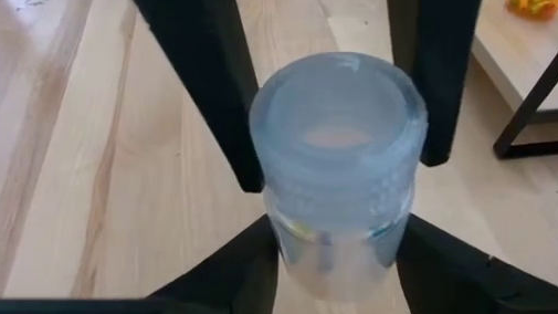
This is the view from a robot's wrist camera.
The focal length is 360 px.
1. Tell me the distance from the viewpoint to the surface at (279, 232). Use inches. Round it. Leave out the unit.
3
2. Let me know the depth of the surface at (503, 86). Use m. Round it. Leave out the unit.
0.23
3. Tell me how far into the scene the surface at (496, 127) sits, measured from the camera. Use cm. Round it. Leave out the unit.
26
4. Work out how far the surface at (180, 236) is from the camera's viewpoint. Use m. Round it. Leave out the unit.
0.22
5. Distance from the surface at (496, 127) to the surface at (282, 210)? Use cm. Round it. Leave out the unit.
26
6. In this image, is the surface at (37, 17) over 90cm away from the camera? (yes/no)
no
